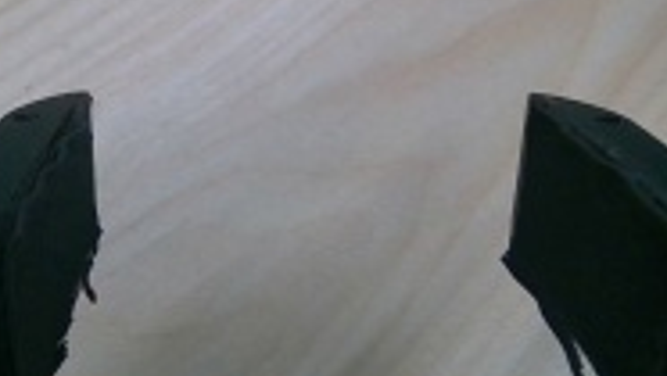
Looking at the surface at (446, 66) and the surface at (51, 266), the camera sits closer to the surface at (51, 266).
Straight-line distance, the surface at (51, 266) to the surface at (26, 173): 0.011 m.
When the surface at (658, 91) and the surface at (127, 331) are compared by camera distance, the farther is the surface at (658, 91).
Comparing the surface at (26, 173) and the surface at (249, 109), the smaller distance from the camera belongs to the surface at (26, 173).
The distance from the camera to the surface at (195, 288) is 0.133 m.
